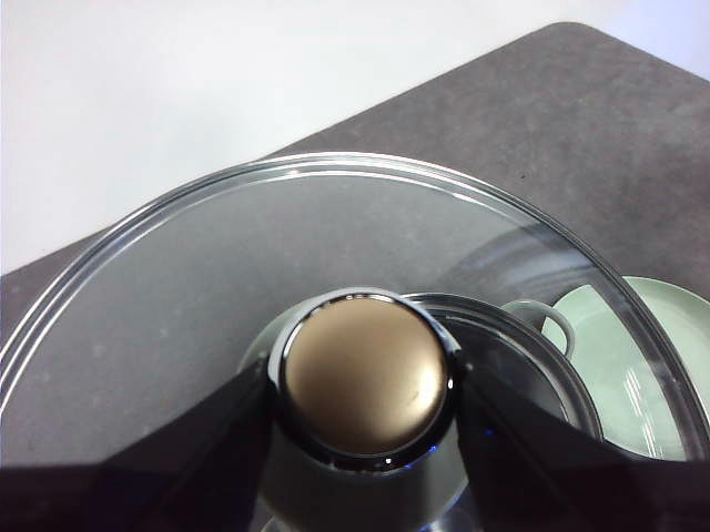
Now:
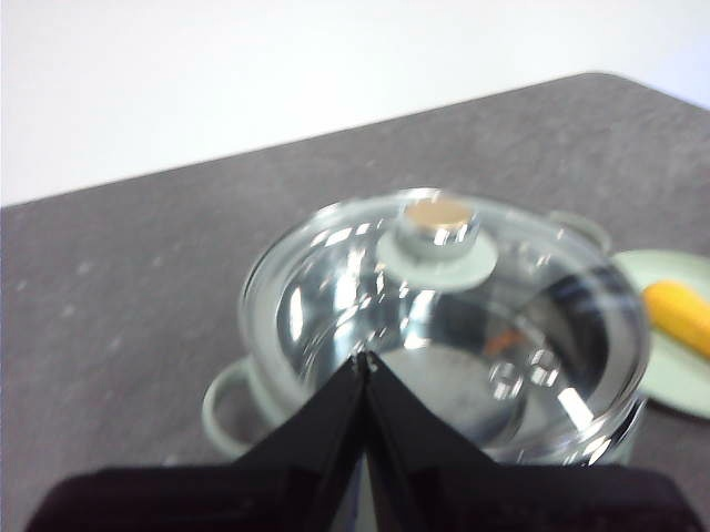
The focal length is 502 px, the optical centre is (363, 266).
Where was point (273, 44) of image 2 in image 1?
[231, 72]
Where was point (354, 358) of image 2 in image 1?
on the gripper
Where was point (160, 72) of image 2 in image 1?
[122, 125]
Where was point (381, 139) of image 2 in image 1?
[352, 143]
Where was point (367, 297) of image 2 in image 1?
hidden
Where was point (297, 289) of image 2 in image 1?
hidden
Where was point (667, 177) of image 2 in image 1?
[632, 167]
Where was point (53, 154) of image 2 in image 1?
[33, 223]
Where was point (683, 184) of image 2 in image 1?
[648, 174]
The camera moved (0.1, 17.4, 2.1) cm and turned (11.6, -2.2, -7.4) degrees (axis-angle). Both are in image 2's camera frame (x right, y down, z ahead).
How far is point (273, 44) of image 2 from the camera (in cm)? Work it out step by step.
Same point in image 1: (231, 72)
Lens distortion: small
With the camera's turn undone = (231, 72) rotated by (-11.6, 2.2, 7.4) degrees = (276, 170)
Parallax in y = 170 - 44 = 126 px
Pixels from centre = 170 - 266 = -96 px
Depth = (focal length × move down - pixels from centre × move ahead) / parallax = (502 × 17.4 - (-96) × 2.1) / 126 = (8734.8 - (-201.6)) / 126 = 8936.4 / 126 = 70.9 cm
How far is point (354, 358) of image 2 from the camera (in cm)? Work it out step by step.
Same point in image 1: it moves with the camera, so can't triangulate
Depth ≈ 12.7 cm
